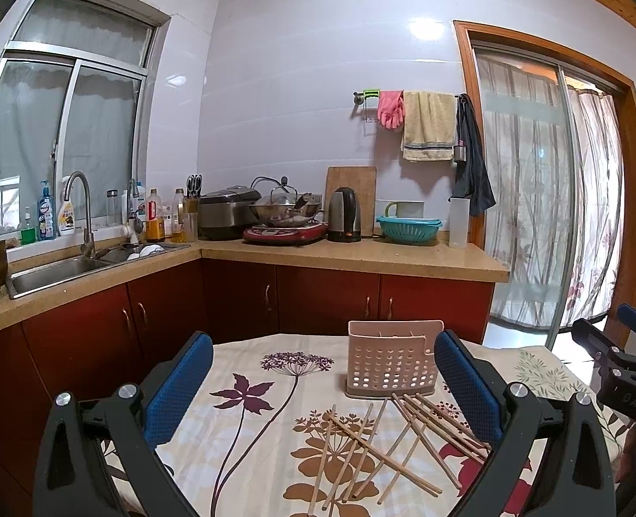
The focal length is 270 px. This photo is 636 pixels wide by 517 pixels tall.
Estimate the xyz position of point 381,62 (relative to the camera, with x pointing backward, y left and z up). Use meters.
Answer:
(-1.122, -0.334, 1.052)

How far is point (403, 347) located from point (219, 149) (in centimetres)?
160.7

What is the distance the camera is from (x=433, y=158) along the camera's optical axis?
1074mm

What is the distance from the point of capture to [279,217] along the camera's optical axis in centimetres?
107.6

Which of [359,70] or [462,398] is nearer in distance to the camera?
[462,398]

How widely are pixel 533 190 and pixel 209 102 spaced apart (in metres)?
2.151

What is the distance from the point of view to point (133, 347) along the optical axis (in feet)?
2.256

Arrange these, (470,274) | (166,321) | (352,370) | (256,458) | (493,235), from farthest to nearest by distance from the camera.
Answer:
(493,235) > (166,321) > (470,274) > (352,370) > (256,458)

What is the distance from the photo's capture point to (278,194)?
106.7cm

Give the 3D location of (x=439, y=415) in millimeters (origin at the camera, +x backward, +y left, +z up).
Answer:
(-391, -220, -287)

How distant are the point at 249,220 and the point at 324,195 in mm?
411

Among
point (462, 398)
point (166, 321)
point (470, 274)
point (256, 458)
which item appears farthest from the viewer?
point (166, 321)

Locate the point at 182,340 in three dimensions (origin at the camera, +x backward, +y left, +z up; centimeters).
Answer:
(-92.5, 53.3, -32.1)

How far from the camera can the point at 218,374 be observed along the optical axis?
52.8cm

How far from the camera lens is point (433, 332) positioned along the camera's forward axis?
476mm

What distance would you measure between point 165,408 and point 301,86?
1.599 metres

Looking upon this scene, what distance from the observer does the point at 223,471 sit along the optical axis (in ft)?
0.922

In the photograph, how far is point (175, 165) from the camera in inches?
56.63

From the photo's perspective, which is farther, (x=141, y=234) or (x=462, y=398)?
(x=141, y=234)

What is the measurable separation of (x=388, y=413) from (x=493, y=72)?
6.105ft

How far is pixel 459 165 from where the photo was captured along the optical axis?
107.9 centimetres

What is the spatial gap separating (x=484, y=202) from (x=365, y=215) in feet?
1.921

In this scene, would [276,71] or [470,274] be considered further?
[276,71]
